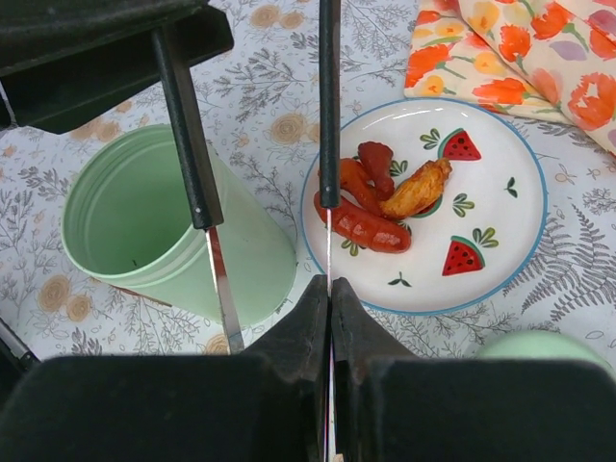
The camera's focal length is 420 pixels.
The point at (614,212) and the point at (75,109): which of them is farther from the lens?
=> The point at (614,212)
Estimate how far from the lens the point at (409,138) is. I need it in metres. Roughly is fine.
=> ~0.39 m
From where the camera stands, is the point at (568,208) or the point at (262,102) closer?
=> The point at (568,208)
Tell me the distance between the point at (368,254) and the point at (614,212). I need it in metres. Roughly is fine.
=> ~0.20 m
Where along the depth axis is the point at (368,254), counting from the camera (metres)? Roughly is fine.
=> ~0.36 m
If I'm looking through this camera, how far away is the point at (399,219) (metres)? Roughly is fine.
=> ~0.35 m
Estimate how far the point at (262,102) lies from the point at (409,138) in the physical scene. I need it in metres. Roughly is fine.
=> ~0.18 m
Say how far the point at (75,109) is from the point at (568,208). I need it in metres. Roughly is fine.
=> ~0.35 m
